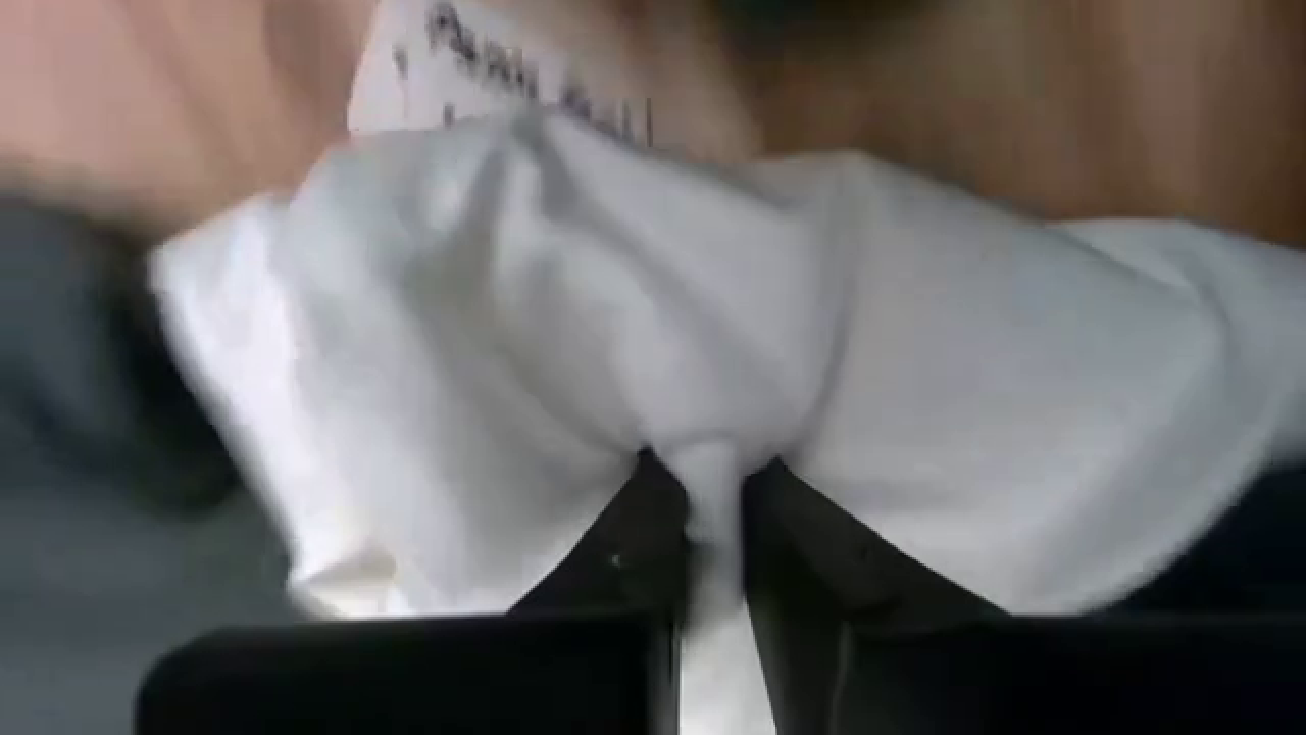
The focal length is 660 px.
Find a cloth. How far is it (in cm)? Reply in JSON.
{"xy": [523, 303], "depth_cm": 11.2}
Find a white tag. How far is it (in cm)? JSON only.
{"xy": [451, 68], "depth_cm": 11.4}
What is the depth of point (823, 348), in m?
0.111
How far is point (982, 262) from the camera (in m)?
0.108
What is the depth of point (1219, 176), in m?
0.102
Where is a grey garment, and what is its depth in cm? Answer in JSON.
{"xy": [143, 560], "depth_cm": 14.7}
